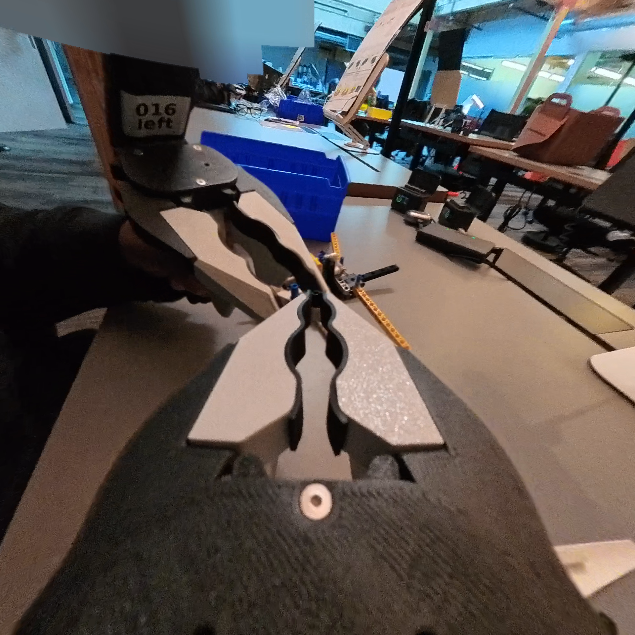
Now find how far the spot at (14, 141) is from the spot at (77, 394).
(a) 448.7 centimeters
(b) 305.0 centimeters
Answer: a
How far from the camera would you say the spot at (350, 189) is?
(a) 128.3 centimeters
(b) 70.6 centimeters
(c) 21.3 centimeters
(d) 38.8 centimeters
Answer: b
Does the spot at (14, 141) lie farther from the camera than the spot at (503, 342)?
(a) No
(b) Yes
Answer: b
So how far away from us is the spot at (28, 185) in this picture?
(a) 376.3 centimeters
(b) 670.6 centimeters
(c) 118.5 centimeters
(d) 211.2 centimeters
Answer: d
